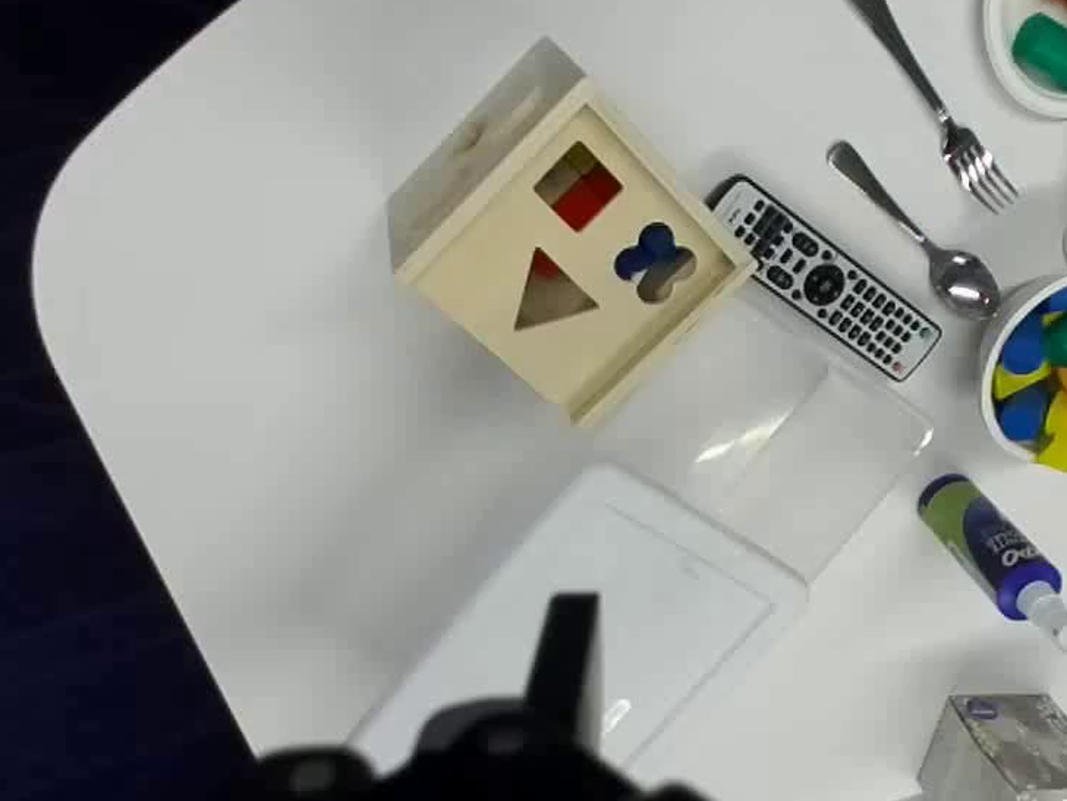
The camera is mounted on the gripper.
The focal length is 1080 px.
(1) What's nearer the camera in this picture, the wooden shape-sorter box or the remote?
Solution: the wooden shape-sorter box
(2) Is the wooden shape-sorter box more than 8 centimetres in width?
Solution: yes
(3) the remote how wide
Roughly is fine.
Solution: 5 centimetres
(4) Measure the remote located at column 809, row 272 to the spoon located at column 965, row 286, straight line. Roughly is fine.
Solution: 13 centimetres
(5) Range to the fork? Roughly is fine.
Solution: 74 centimetres
